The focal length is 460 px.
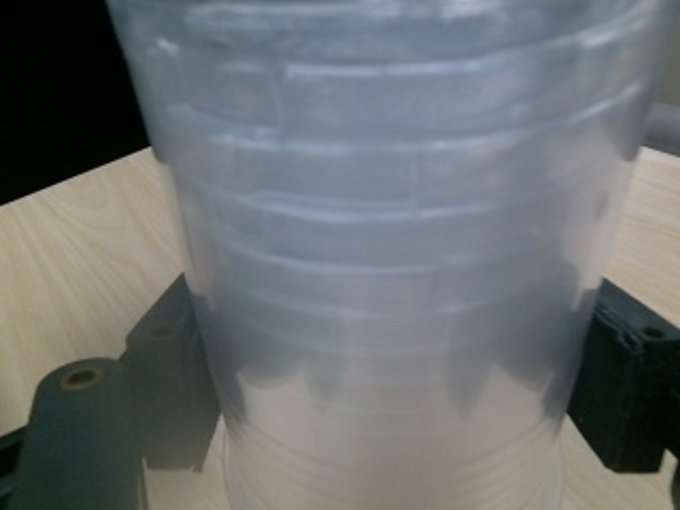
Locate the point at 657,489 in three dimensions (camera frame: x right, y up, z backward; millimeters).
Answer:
(122, -90, -176)

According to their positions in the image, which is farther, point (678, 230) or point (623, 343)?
point (678, 230)

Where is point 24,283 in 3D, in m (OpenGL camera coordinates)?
(-0.210, -0.019, -0.306)

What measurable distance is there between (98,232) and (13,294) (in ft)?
0.226

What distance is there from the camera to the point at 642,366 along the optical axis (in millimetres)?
69

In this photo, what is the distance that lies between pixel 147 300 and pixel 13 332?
0.079 m

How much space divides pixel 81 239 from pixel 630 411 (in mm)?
357

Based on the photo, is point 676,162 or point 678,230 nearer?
point 678,230

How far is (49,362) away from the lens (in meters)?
0.251

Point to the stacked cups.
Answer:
(392, 243)

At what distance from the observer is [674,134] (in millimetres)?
1446

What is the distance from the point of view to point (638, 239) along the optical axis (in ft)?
0.929

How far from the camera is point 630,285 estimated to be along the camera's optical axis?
0.255 meters

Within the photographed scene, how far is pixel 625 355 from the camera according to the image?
71 mm

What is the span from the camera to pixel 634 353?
0.069 metres

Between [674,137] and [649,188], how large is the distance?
1.444m

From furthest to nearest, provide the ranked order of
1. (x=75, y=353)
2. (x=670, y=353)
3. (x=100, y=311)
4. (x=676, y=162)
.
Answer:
(x=676, y=162) > (x=100, y=311) > (x=75, y=353) > (x=670, y=353)

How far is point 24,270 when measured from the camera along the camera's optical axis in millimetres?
316
